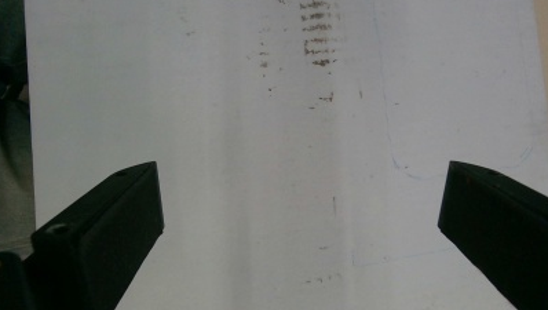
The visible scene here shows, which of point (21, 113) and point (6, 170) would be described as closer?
point (6, 170)

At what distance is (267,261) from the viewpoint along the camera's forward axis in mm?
256

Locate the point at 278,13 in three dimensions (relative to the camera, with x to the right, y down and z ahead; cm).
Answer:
(0.4, -12.9, 27.2)

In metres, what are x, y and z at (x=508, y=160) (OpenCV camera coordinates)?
(0.251, 0.006, 0.317)

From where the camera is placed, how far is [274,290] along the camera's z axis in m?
0.256

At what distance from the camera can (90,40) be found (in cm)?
23.7

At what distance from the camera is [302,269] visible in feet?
0.860

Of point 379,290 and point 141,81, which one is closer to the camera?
point 141,81

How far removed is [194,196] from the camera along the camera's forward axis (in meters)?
0.247

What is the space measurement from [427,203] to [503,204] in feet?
0.799

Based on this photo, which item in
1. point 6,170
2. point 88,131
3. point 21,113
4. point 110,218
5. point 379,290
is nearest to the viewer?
point 110,218

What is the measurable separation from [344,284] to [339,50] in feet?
0.710

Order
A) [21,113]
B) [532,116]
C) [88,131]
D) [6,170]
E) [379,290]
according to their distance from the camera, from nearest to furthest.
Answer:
[88,131], [379,290], [6,170], [532,116], [21,113]

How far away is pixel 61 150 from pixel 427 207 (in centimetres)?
32.5

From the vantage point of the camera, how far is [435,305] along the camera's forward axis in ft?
0.944

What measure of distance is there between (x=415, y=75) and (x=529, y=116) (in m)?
0.147

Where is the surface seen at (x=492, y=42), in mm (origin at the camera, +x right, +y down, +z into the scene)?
(237, -122, 322)

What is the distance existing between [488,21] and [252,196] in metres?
0.316

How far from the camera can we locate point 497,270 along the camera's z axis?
0.248 feet

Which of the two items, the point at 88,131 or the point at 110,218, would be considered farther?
the point at 88,131

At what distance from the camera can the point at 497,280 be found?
76mm

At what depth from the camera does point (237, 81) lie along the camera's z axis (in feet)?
0.854

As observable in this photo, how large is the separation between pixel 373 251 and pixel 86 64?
0.964ft
